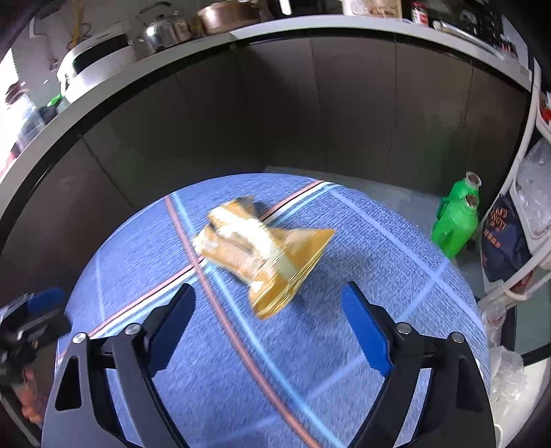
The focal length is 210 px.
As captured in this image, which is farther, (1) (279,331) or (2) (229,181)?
(2) (229,181)

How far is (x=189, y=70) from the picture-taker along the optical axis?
1.642 ft

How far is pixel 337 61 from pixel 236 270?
0.785m

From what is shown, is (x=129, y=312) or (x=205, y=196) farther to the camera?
(x=205, y=196)

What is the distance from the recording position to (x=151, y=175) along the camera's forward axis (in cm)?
52.4

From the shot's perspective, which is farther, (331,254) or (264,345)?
(331,254)

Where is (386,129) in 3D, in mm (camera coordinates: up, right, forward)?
(405, 464, 675)

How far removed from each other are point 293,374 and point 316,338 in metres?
0.034

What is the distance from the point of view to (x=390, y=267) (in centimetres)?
16.4

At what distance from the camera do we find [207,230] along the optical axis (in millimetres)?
197

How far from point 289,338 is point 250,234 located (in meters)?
0.088

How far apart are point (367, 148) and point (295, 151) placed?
34.3 centimetres

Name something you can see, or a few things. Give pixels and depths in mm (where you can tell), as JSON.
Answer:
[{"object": "bag", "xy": [265, 251], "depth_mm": 139}, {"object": "green bottle", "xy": [454, 224]}]

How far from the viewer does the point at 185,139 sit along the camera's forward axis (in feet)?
1.955

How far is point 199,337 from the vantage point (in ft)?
0.545

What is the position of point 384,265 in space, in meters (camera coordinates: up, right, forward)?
(-0.030, 0.102, 0.167)

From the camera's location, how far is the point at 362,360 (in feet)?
0.418

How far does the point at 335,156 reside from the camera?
2.945 feet
